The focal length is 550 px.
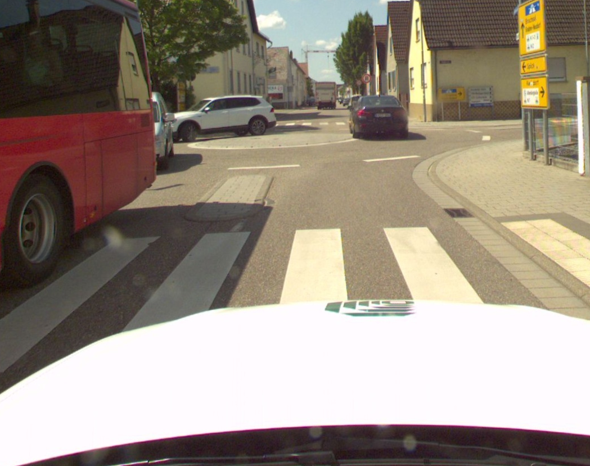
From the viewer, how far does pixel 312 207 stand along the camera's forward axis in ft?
25.1

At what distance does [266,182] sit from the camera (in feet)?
32.1

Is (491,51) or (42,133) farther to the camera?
(491,51)

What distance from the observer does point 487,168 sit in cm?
1016

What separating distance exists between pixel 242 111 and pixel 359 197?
1419 centimetres

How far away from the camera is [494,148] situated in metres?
13.2

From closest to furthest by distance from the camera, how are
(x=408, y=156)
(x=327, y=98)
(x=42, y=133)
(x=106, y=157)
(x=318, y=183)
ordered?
(x=42, y=133) → (x=106, y=157) → (x=318, y=183) → (x=408, y=156) → (x=327, y=98)

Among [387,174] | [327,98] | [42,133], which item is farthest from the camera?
[327,98]

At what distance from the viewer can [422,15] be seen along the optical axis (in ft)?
89.2

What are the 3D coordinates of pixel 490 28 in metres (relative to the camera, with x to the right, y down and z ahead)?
(10.42, -10.41, 26.44)

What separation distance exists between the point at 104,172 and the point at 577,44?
26874 mm

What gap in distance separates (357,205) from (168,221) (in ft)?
8.05

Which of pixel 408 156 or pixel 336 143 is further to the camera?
pixel 336 143

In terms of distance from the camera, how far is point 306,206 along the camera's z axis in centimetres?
765

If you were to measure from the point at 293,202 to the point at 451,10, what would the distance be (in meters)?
24.0

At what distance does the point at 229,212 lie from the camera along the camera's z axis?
293 inches

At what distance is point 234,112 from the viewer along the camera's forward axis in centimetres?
2124

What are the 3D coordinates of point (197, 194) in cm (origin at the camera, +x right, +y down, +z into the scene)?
(-153, -64, 917)

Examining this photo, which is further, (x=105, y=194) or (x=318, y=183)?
(x=318, y=183)

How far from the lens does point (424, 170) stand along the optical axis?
1075 centimetres

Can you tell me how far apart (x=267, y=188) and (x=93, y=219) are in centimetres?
348

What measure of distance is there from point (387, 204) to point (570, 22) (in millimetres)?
25363

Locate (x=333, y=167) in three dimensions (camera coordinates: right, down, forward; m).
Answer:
(0.85, -1.34, 11.57)
